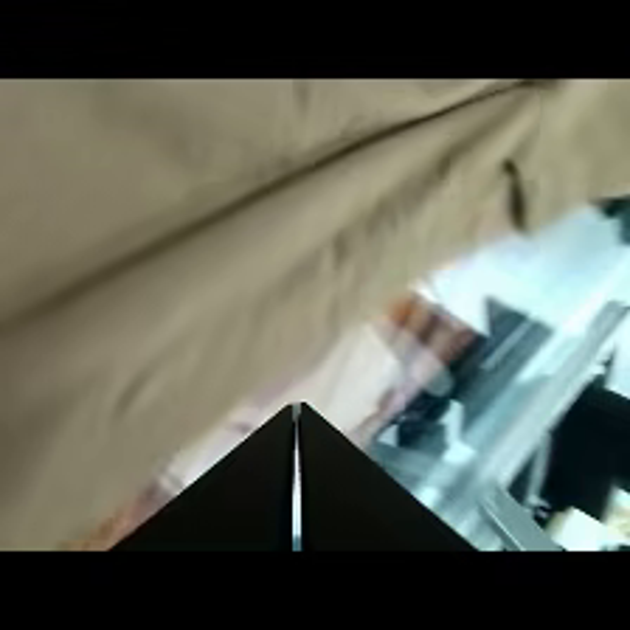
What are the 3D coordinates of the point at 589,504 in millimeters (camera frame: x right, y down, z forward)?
(316, 191, 722)

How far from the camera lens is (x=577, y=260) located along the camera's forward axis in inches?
25.98

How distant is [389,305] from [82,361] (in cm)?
21.4

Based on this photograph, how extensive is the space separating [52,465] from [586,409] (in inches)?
23.35

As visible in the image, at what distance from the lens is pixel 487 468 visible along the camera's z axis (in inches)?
25.06

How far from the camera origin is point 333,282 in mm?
362

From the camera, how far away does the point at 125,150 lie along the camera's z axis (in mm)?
236

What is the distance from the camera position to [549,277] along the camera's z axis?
2.040ft

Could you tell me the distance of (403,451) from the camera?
1.726ft

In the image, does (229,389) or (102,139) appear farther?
(229,389)

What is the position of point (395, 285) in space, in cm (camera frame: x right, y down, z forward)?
(6.2, -2.5, 41.3)

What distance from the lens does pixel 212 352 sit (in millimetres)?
314

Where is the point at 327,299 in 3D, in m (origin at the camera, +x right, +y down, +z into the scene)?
(0.018, -0.014, 0.364)

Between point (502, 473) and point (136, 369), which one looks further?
point (502, 473)

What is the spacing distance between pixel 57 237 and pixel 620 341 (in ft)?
2.507

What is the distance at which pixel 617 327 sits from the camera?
0.795 meters

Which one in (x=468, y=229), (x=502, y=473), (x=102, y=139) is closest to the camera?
(x=102, y=139)

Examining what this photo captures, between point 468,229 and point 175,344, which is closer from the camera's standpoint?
point 175,344

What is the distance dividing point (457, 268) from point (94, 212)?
29.6 centimetres

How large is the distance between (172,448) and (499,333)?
35.9cm

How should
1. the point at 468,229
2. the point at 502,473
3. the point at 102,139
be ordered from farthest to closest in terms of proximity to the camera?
the point at 502,473
the point at 468,229
the point at 102,139

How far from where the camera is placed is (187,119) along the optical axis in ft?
0.819

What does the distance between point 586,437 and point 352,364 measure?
0.398 meters
